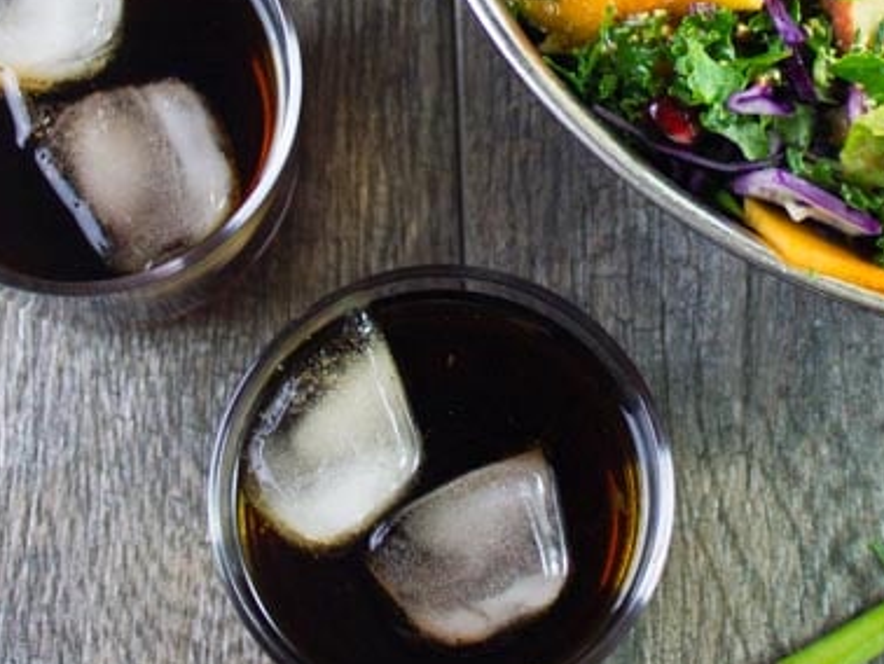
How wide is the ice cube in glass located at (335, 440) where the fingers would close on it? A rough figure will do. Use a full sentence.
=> Edge to edge, the ice cube in glass located at (335, 440) spans 3 cm.
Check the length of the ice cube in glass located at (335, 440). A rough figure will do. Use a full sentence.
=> The actual length of the ice cube in glass located at (335, 440) is close to 5 cm.
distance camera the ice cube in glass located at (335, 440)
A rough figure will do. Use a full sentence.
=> The photo places the ice cube in glass located at (335, 440) at a depth of 67 cm.
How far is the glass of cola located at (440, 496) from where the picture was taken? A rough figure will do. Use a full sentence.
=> The glass of cola located at (440, 496) lies at roughly 67 cm from the camera.
